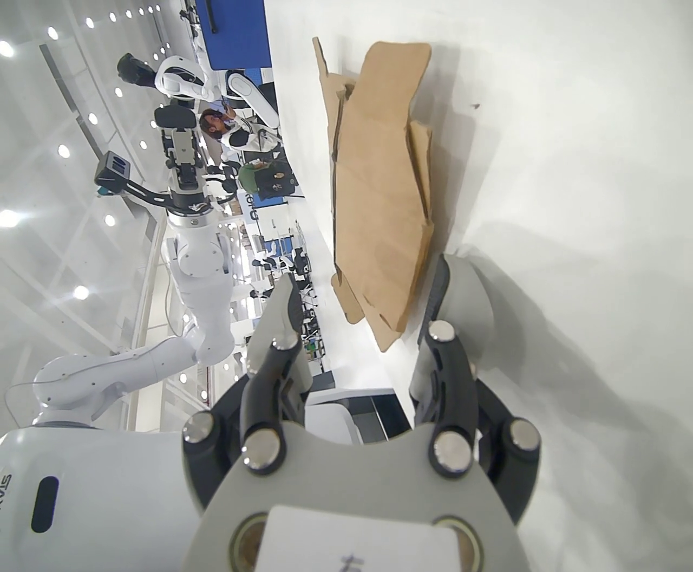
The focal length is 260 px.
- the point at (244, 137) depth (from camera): 119.9 in
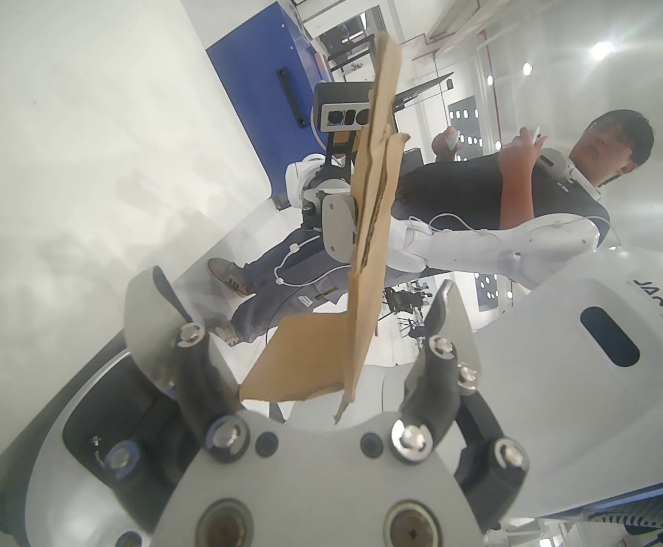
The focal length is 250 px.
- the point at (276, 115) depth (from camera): 25.0 in
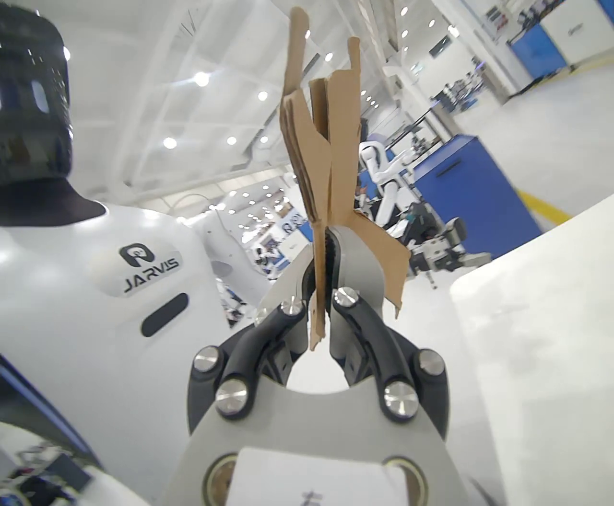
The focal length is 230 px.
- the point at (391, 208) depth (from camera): 105.0 in
